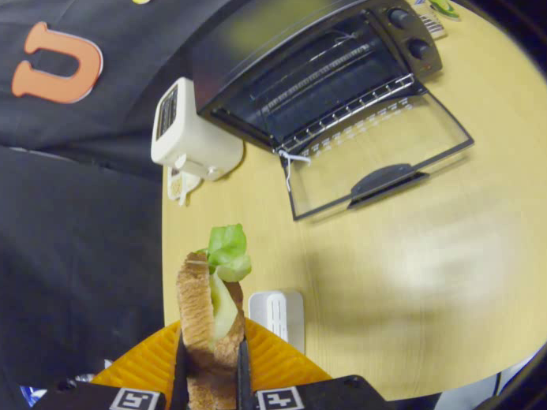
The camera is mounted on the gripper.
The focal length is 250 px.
(1) Is the orange ribbed plate at <280, 363> nearer to the camera than the white pop-up toaster at <189, 134>, or the other way round?
Solution: orange ribbed plate
(2) What depth does the camera see the surface at <54, 350> at in cm? A rough figure will do.
Solution: 46
(3) What is the depth value of the surface at <249, 199> in cm? A rough figure will do.
Solution: 47
(4) From the camera, how far is the surface at <289, 316> in cm? A rough figure will do.
Solution: 30
(5) For this image, determine the depth of the surface at <37, 358>. (in cm) A rough figure will do.
Solution: 39
(6) What is the distance between the camera and the surface at <61, 362> in cm? A rough figure will do.
Solution: 46
(7) Looking at this photo, what's the depth of the surface at <224, 186> in cm? A rough figure will do.
Solution: 53
(8) What's the depth of the surface at <372, 370> in this frame in cm? A rough figure will do.
Solution: 24
